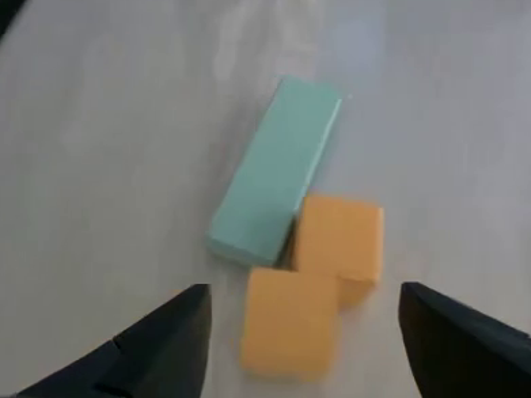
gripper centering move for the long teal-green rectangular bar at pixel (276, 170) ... 0.010 m to the left, 0.017 m up
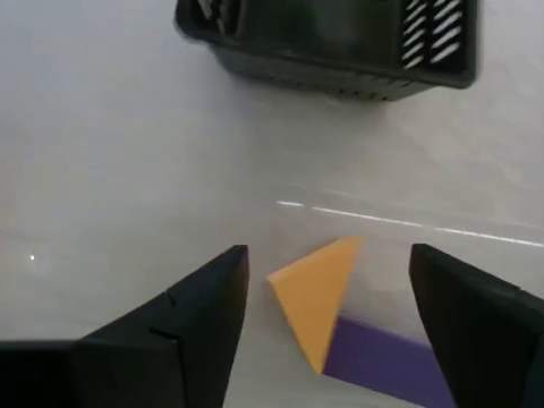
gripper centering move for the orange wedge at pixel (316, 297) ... 0.005 m to the left, 0.030 m down
